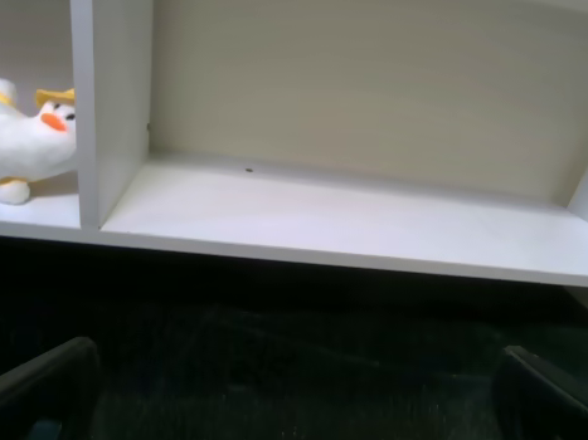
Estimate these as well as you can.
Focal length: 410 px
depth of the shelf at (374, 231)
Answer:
37.8 cm
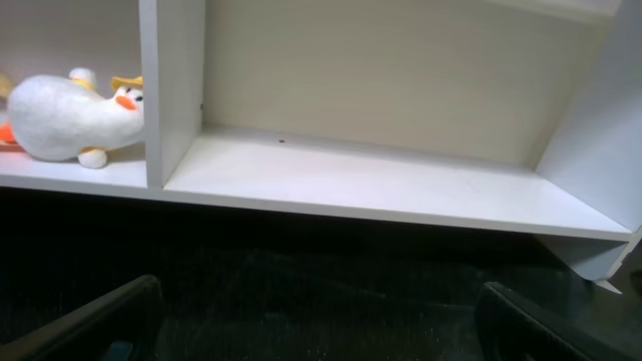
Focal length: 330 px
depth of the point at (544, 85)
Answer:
48.9 cm
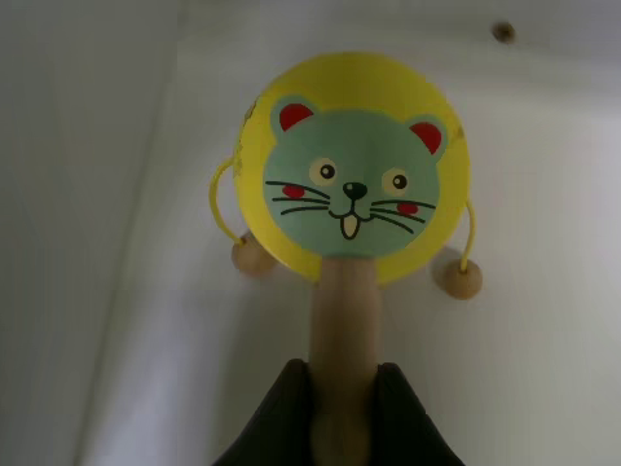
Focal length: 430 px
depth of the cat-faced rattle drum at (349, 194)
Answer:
9.4 cm
